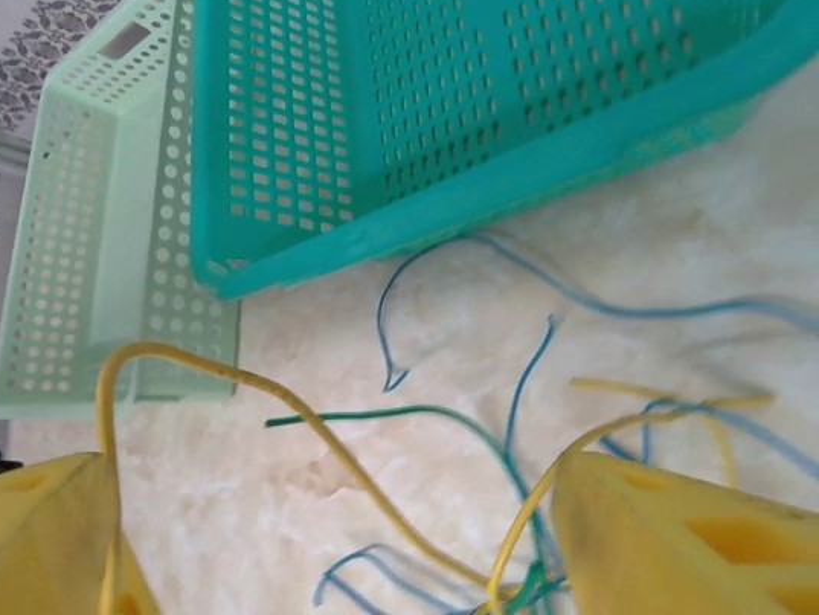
How far should the end effector advance along its axis to be level with the teal basket @ [430, 58], in centimetres?
29.6 centimetres

Looking at the gripper, is the teal basket @ [430, 58] off to its left or its right?
right

Up or down, in the image from the gripper's camera, to point the fingers at the teal basket @ [430, 58]?
up

